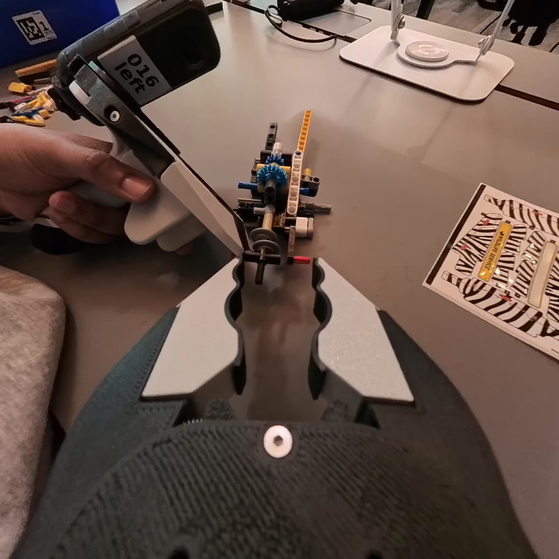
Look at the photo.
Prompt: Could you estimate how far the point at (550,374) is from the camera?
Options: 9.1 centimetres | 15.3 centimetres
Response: 15.3 centimetres

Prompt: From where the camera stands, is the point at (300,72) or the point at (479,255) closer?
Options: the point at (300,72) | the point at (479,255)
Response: the point at (479,255)

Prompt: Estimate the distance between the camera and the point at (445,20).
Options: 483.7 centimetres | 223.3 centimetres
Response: 223.3 centimetres

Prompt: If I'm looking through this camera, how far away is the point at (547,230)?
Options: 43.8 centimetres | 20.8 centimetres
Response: 20.8 centimetres

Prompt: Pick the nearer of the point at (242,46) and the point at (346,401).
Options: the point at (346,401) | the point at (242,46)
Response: the point at (346,401)

